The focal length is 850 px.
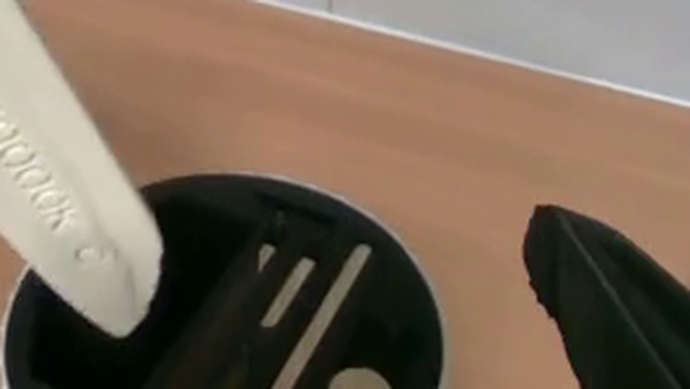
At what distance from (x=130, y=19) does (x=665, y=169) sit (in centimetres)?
43.4

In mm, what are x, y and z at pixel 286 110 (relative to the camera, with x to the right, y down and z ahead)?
(-48, -67, 684)

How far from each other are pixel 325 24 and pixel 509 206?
22.1 centimetres

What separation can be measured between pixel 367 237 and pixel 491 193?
1.145 ft

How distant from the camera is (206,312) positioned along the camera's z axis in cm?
27.8

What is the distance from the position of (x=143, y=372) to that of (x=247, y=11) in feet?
1.691

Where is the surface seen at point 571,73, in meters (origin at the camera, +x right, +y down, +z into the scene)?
(0.160, -0.087, 0.680)

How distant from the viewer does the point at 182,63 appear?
706 mm

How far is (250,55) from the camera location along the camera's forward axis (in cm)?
71.7

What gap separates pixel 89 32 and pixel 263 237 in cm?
50.0

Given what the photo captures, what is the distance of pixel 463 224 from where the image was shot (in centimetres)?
61.3

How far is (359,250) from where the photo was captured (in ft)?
0.960

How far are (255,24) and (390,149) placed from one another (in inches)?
6.70

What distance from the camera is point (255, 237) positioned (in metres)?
0.297

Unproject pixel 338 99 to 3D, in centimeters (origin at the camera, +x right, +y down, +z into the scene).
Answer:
(-0.8, -7.4, 69.2)

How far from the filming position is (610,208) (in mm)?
629

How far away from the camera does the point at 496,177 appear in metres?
0.641

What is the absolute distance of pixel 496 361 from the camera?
530 millimetres
